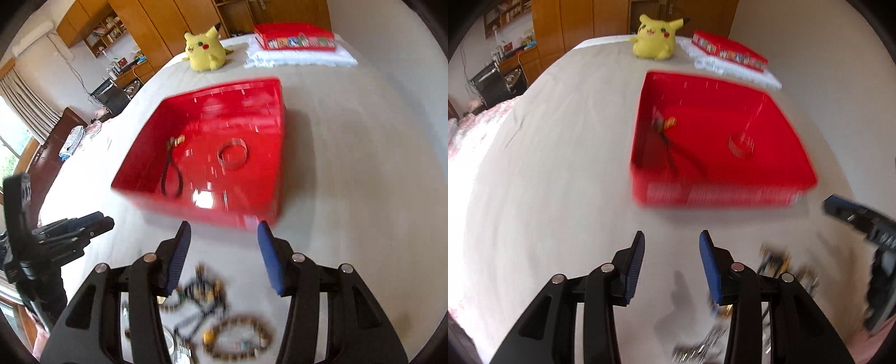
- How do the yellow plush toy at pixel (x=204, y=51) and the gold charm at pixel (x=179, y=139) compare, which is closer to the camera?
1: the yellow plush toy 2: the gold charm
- 2
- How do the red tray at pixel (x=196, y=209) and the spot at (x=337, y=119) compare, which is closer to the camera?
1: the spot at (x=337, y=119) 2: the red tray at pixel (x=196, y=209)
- 2
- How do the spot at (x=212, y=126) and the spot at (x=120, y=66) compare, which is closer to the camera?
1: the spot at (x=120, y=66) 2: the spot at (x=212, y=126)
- 2
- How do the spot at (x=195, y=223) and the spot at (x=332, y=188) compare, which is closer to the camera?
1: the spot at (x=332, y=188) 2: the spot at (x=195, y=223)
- 1
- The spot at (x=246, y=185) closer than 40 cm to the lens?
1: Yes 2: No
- 1
